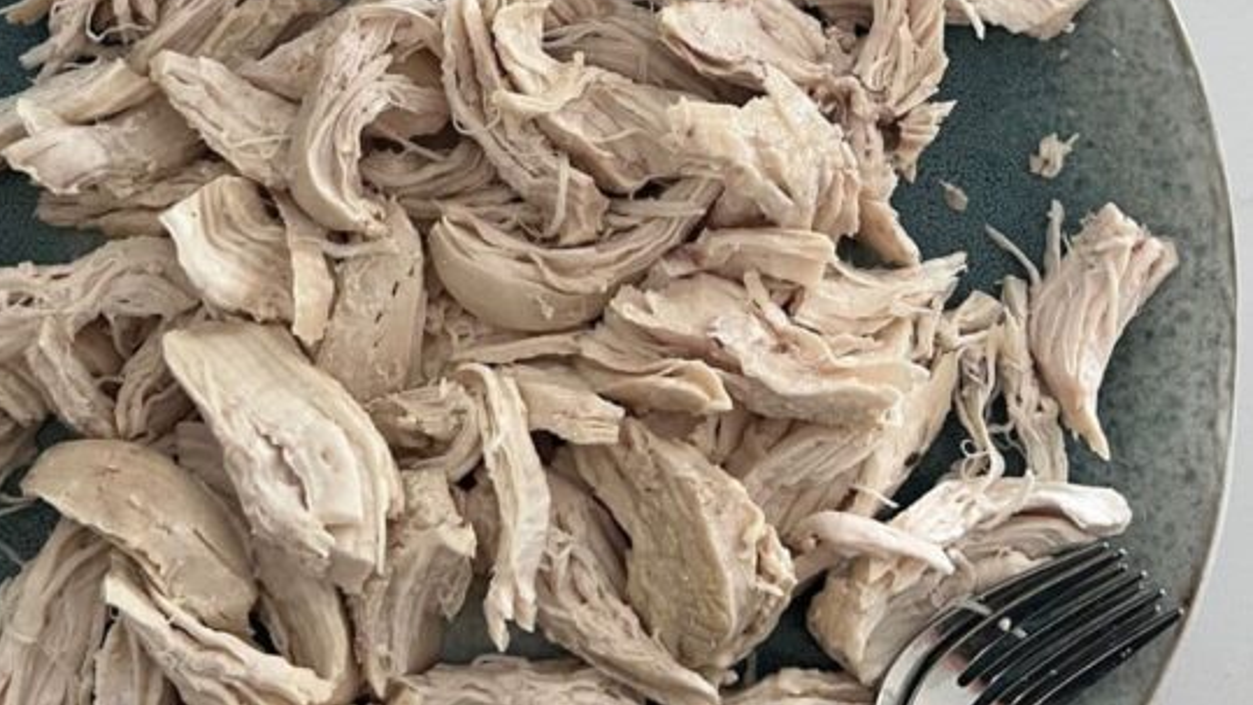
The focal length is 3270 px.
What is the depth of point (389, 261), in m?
0.580
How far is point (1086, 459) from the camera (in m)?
0.592
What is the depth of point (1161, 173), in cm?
60.0
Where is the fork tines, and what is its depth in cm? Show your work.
Position in the image: (1058, 634)
Edge pixels: (963, 687), (1149, 578)
Apparent size = sqrt((1149 - 963)^2 + (687 - 578)^2) = 216 px
Actual size ≈ 3.8 cm
Depth = focal length * actual size / apparent size = 3270 * 3.8 / 216 = 57.5 cm
